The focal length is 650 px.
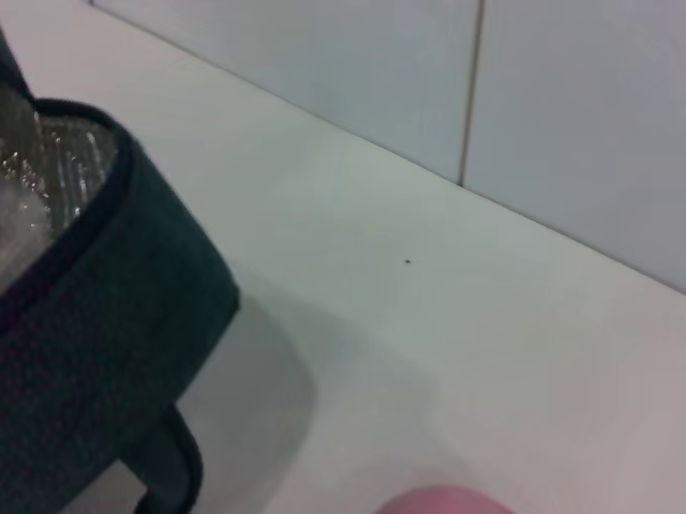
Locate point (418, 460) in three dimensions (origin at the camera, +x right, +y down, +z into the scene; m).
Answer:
(0.028, 0.082, 0.264)

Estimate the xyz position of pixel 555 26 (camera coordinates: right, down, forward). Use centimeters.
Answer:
(9.1, -10.4, 29.1)

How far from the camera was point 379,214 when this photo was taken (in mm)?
376

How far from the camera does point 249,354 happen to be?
0.996 feet

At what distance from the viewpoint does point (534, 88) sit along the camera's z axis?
0.317 metres

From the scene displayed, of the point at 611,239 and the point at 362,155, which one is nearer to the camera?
the point at 611,239

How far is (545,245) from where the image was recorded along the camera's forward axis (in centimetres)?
35.5

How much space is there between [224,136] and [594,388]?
279 mm

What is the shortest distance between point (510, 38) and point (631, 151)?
3.05 inches

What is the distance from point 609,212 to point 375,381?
0.149m

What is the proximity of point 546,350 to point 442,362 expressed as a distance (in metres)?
0.049

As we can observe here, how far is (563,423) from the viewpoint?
27.6 centimetres

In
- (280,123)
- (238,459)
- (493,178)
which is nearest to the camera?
(238,459)

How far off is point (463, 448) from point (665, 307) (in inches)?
5.18

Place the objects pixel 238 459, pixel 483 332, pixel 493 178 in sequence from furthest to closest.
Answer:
pixel 493 178, pixel 483 332, pixel 238 459

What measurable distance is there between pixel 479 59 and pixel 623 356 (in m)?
0.160

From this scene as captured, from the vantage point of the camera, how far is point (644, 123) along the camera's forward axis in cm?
29.0

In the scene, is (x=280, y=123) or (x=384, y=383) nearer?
(x=384, y=383)

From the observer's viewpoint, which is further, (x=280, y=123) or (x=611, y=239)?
(x=280, y=123)

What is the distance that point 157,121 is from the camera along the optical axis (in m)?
0.451

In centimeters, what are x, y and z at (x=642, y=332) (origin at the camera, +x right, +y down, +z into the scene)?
(13.9, 3.5, 31.1)

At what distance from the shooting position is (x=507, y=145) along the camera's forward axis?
0.350 meters

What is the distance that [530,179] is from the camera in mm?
353
